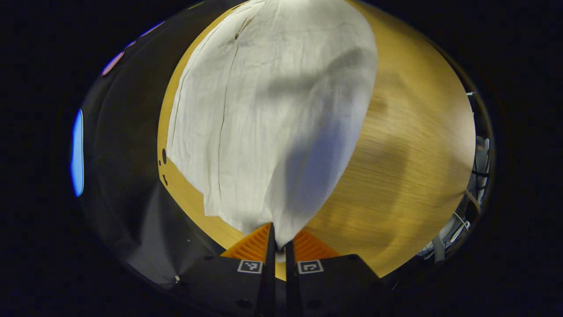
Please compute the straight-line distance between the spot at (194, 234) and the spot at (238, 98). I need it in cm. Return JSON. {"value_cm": 61.6}
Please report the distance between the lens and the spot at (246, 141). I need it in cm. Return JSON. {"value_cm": 15.5}
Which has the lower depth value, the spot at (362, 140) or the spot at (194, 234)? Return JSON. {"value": "spot at (362, 140)"}
